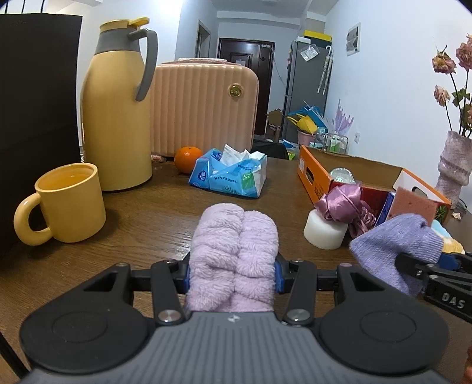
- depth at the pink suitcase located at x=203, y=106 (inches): 18.2
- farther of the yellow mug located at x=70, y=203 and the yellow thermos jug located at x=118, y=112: yellow thermos jug
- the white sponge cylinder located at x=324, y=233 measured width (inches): 1.5
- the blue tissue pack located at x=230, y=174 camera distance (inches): 15.1
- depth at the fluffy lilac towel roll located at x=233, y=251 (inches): 4.7
